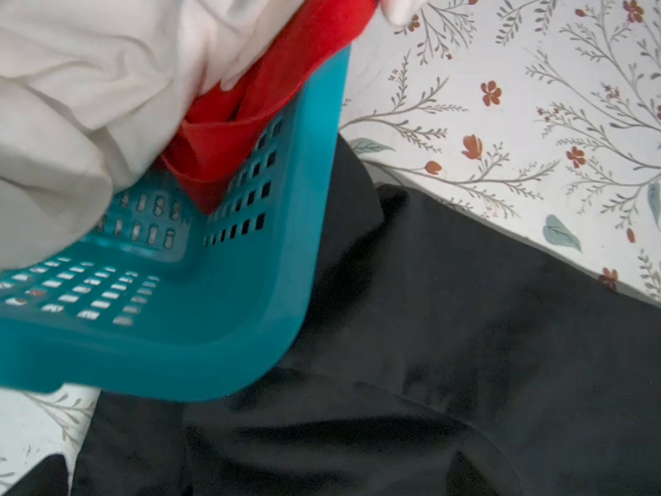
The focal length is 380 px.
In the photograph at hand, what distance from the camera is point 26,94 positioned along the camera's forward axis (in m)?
0.15

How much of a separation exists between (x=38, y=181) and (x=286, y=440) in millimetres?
170

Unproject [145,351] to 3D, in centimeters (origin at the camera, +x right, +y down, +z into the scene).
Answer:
(-5.0, 2.6, 9.4)

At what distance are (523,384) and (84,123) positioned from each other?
0.27 metres

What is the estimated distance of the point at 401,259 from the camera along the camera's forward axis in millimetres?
223

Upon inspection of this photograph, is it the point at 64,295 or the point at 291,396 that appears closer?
the point at 64,295

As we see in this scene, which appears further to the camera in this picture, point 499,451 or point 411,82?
point 411,82

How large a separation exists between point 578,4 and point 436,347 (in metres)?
0.27

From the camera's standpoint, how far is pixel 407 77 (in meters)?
0.26

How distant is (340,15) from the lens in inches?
4.88

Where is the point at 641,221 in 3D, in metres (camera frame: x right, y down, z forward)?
(0.212, -0.016, 0.318)

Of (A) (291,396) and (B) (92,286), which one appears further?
(A) (291,396)

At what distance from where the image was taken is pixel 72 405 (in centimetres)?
17.0

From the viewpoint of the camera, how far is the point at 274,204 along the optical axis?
119mm

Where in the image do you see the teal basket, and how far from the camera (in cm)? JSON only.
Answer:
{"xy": [123, 341], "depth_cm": 9.4}

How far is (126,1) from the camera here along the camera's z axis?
161 mm

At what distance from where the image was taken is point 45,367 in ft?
0.28
